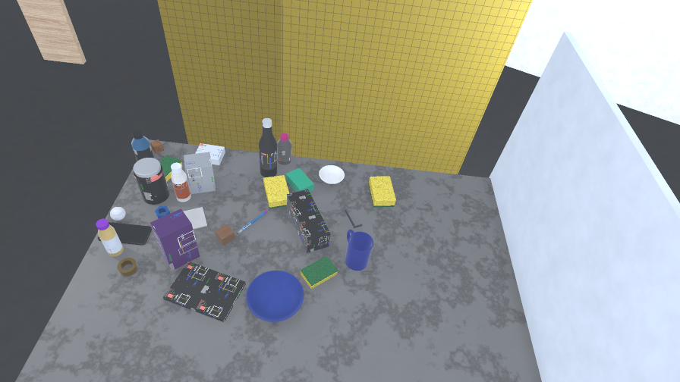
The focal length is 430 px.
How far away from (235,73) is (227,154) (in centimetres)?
39.9

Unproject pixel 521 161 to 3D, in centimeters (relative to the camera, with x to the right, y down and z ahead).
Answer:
(58.5, -9.4, 138.5)

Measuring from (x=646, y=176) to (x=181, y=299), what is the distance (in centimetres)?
112.8

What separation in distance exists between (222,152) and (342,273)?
635 millimetres

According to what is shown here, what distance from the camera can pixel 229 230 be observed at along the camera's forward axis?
1.306 metres

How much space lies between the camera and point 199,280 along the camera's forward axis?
47.58 inches

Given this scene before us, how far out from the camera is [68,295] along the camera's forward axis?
1.153 m

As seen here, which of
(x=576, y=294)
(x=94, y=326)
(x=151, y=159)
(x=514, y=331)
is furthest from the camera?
(x=151, y=159)

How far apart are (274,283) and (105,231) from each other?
48.1cm

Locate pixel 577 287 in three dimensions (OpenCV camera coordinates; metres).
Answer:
(0.562, 0.229, 1.016)

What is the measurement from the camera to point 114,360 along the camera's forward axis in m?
1.053

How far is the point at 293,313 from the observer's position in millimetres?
1150

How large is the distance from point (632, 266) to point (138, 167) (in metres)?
1.290

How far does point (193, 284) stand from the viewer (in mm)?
1197

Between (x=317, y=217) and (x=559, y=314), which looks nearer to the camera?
(x=559, y=314)

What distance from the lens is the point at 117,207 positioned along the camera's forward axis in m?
1.314

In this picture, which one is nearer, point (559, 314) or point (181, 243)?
point (559, 314)

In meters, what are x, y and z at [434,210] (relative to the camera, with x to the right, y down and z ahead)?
(0.329, 0.067, 1.490)

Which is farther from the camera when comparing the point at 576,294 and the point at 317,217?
the point at 317,217

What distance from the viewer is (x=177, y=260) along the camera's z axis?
1.215 m

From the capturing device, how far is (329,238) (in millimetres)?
1310

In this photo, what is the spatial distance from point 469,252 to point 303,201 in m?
0.560

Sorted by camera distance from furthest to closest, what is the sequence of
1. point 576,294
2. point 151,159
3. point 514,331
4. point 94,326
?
1. point 151,159
2. point 514,331
3. point 94,326
4. point 576,294
